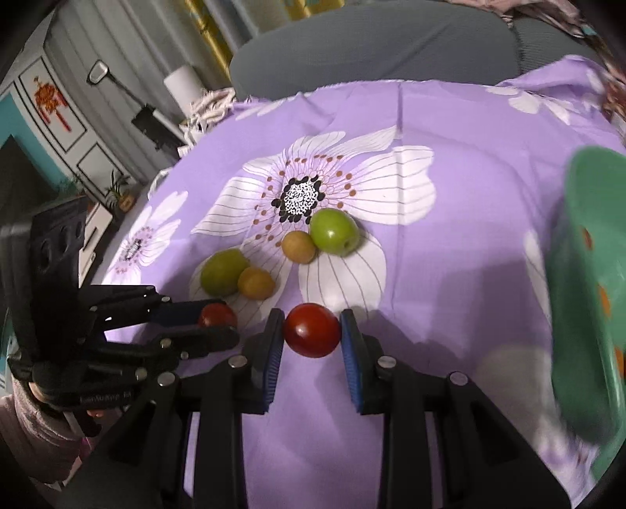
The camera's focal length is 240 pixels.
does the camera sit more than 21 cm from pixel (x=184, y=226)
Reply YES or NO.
YES
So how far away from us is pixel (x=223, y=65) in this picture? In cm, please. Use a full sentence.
The range from the camera to pixel (x=223, y=65) is 83.4 cm.
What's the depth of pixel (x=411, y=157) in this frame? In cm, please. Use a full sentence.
The z-distance from the camera to pixel (x=411, y=157) is 17.6 cm.
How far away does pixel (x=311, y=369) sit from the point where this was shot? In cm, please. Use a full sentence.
The camera sees pixel (x=311, y=369) at a depth of 14.0 cm.
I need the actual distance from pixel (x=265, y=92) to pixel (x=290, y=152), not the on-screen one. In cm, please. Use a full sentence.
The distance separating pixel (x=265, y=92) and pixel (x=290, y=152) is roughly 46.5 cm.
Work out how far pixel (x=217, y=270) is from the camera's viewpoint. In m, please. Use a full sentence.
The distance between the lens and pixel (x=217, y=270) is 0.179 m.
